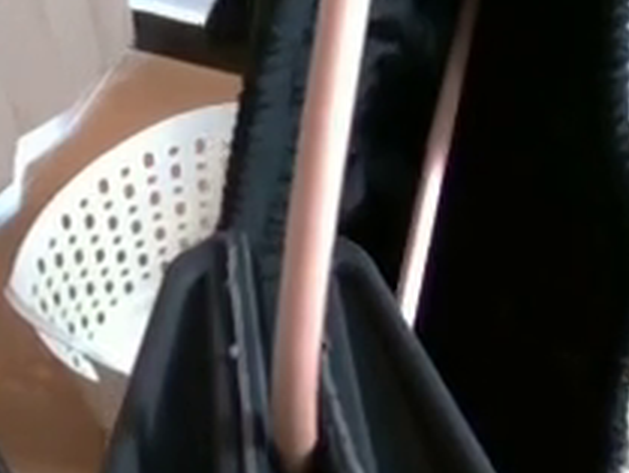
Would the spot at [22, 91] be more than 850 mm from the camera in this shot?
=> yes
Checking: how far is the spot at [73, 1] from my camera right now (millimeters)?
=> Its depth is about 1521 mm.
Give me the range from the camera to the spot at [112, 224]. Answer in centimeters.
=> The spot at [112, 224] sits about 125.4 cm away.
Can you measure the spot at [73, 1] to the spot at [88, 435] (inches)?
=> I'd say 26.8 in.
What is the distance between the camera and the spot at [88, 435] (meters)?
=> It's about 1.292 m away.
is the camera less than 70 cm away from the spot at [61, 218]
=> no
